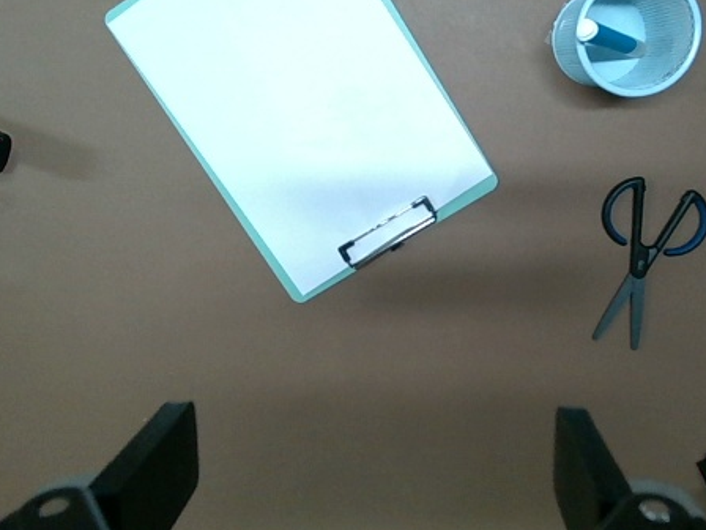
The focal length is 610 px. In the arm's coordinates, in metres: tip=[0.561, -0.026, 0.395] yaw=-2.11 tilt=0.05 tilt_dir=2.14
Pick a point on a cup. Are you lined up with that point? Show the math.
Cup: pixel (678, 30)
Where the gripper would land: (414, 196)
Gap right in the image ≈ 0.202 m
Gap up in the image ≈ 0.135 m
Image right, in the arm's axes = (cos(yaw), sin(yaw)) = (cos(-2.11), sin(-2.11)) = (-0.513, -0.858)
Image up, in the arm's axes = (-sin(yaw), cos(yaw)) = (0.858, -0.513)
Move = gap right × image right + gap up × image up = 0.202 × (-0.513, -0.858) + 0.135 × (0.858, -0.513) = (0.012, -0.243) m
Goal = tip + move = (0.561, -0.026) + (0.012, -0.243) = (0.573, -0.269) m
Length of the move = √(0.012² + (-0.243)²) = 0.243 m
Lined up (within 0.02 m)? 0.243 ≥ 0.02, so no
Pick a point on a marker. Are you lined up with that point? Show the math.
Marker: pixel (607, 37)
Where the gripper would land: (414, 196)
Gap right in the image ≈ 0.147 m
Gap up in the image ≈ 0.130 m
Image right, in the arm's axes = (cos(yaw), sin(yaw)) = (cos(-2.11), sin(-2.11)) = (-0.513, -0.858)
Image up, in the arm's axes = (-sin(yaw), cos(yaw)) = (0.858, -0.513)
Move = gap right × image right + gap up × image up = 0.147 × (-0.513, -0.858) + 0.130 × (0.858, -0.513) = (0.036, -0.193) m
Goal = tip + move = (0.561, -0.026) + (0.036, -0.193) = (0.597, -0.219) m
Length of the move = √(0.036² + (-0.193)²) = 0.196 m
Lined up (within 0.02 m)? 0.196 ≥ 0.02, so no
